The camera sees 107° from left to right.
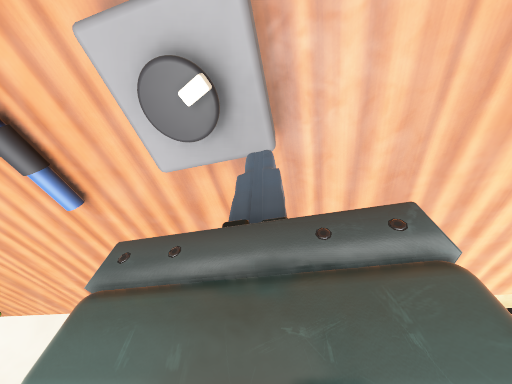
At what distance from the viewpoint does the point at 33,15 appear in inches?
7.10

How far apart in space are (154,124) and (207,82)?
62mm

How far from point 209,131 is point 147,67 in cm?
6.1

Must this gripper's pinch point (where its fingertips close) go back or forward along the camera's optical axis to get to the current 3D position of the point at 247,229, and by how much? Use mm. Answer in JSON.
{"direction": "back", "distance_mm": 84}

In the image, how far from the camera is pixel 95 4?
0.17 m

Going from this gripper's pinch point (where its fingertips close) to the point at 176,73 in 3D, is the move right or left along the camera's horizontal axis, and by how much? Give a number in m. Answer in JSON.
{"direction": "left", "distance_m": 0.063}

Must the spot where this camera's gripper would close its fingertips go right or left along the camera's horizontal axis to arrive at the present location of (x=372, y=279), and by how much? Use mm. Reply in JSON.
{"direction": "right", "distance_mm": 23}

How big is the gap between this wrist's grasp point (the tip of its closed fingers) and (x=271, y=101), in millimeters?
102

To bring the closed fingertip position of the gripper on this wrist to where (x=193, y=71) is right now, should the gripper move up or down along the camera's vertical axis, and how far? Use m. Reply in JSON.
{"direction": "up", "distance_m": 0.065}

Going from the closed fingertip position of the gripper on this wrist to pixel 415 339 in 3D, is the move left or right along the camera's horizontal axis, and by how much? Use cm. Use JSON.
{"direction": "right", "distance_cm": 2.5}

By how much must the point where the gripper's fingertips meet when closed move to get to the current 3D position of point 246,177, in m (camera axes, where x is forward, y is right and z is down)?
(-0.033, -0.010, 0.014)

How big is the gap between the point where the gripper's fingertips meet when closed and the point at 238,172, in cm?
12.9

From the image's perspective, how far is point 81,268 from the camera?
475 mm

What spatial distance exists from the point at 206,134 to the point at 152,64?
0.06 meters

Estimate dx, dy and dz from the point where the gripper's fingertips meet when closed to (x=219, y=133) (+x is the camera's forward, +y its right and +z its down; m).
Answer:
(0.039, -0.041, -0.035)

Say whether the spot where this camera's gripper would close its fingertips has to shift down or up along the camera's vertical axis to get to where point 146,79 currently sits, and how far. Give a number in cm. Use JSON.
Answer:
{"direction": "up", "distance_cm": 6.2}

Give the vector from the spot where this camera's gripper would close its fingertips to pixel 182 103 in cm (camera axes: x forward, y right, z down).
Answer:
(0.2, -6.4, -4.8)

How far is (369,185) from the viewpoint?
10.91 inches

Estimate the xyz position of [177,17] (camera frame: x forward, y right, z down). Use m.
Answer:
(0.138, -0.057, -0.126)

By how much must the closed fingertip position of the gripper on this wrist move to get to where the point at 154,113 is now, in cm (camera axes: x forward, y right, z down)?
(0.8, -8.9, -4.2)
